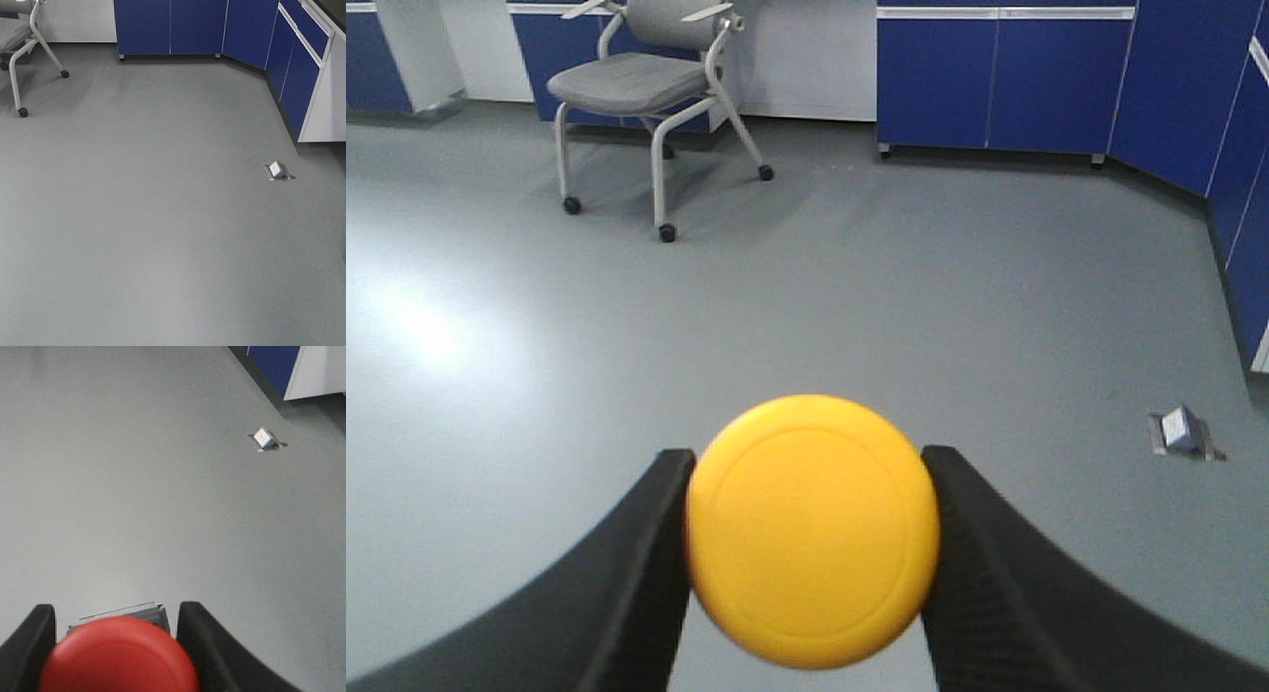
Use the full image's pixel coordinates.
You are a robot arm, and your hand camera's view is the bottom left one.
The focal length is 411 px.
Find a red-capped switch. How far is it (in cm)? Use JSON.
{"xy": [120, 684], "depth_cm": 9.7}
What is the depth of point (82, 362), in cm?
214.8
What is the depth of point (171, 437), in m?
1.75
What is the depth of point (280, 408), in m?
1.87
